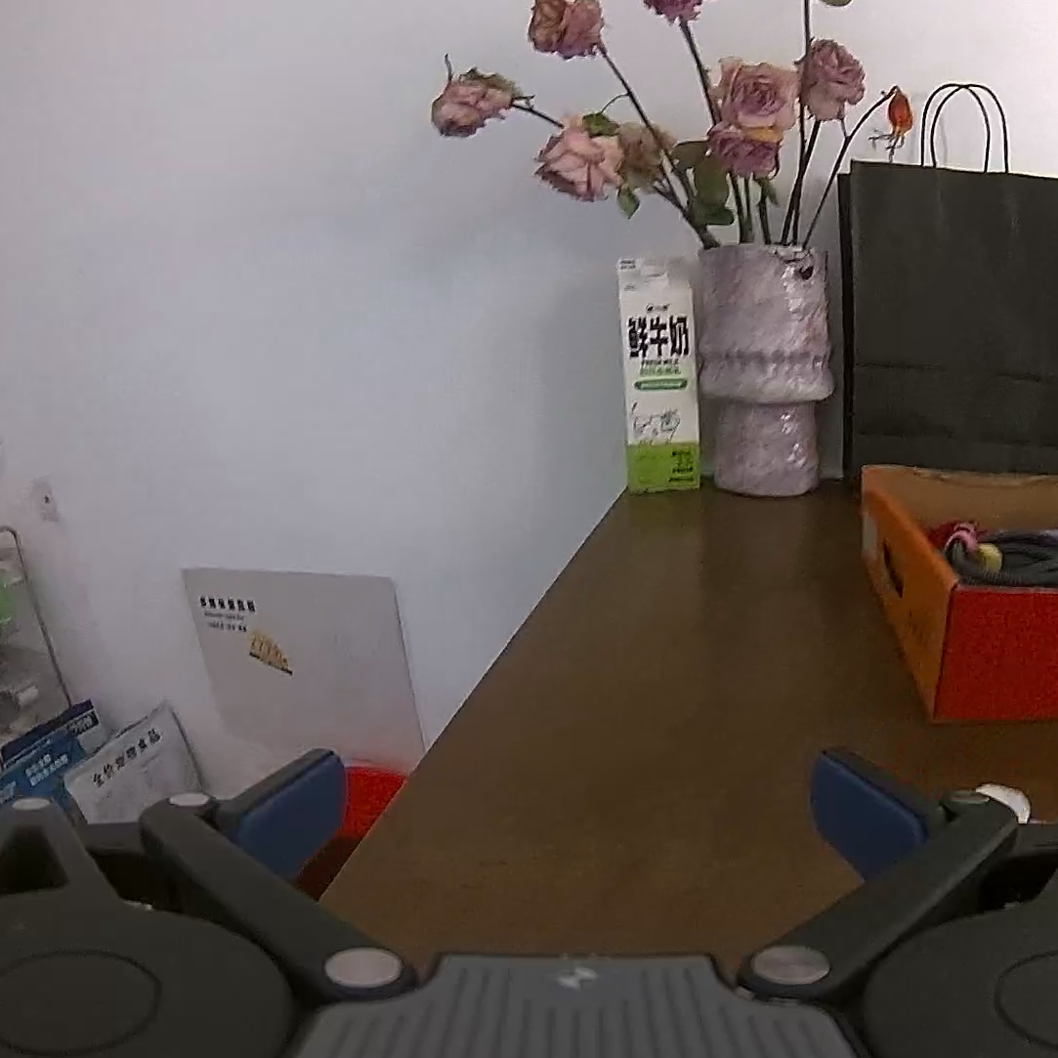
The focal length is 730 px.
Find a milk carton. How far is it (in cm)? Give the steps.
Position in the image: (653, 293)
Edge pixels: (624, 376), (696, 373)
Apparent size = √((696 - 624)² + (376 - 373)²) = 72 px
Physical size ≈ 6.9 cm
Distance = focal length · physical size / apparent size = 730 · 6.9 / 72 = 70.0 cm
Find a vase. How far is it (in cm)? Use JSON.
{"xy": [767, 372], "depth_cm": 62.9}
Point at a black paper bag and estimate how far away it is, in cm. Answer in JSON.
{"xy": [973, 275], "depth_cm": 55.8}
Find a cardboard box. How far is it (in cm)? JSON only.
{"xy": [984, 651], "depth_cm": 29.0}
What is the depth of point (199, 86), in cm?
77.8
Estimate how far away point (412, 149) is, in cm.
75.3
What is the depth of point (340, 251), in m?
0.825
